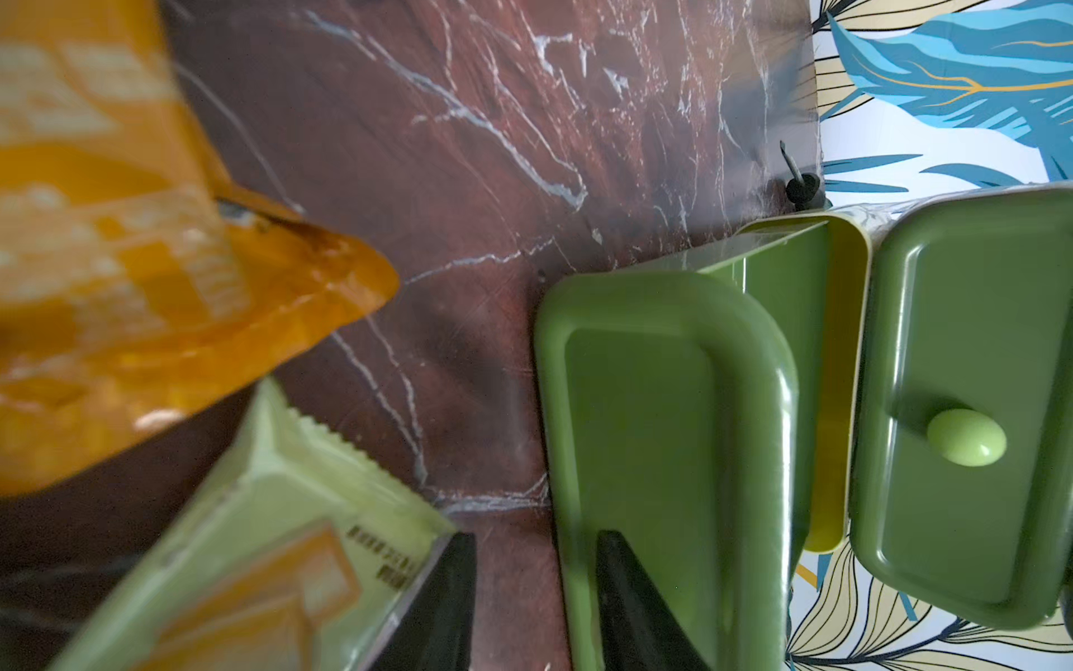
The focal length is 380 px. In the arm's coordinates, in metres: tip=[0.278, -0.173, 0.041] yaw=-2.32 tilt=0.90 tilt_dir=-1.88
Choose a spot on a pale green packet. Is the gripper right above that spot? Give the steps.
Pale green packet: at (257, 546)
Where the gripper would land: (470, 506)
Error right in the picture ≈ -0.054 m
Error up in the picture ≈ 0.025 m, after correcting for the viewing angle (in raw pixels, the point is below the landing spot)
Picture right, in the arm's axes = (cos(yaw), sin(yaw)) = (cos(-2.32), sin(-2.32)) = (-0.681, -0.732)
Picture up, in the arm's axes = (-sin(yaw), cos(yaw)) = (0.732, -0.681)
Move = error right * picture right + error up * picture up = -0.054 * (-0.681, -0.732) + 0.025 * (0.732, -0.681) = (0.055, 0.023) m
New position = tip + move = (0.278, -0.173) + (0.055, 0.023) = (0.333, -0.150) m
Length of the move = sqrt(0.055^2 + 0.023^2) = 0.060 m
Lined up (within 0.02 m)? 0.060 >= 0.02, so no
